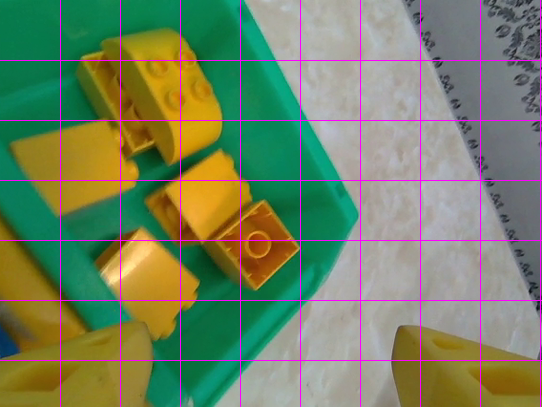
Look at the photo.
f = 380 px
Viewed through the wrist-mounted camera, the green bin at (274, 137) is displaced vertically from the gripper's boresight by 0.023 m up.
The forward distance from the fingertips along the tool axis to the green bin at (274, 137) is 0.106 m.
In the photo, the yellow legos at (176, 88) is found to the left of the gripper.
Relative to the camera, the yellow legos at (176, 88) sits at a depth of 0.171 m.
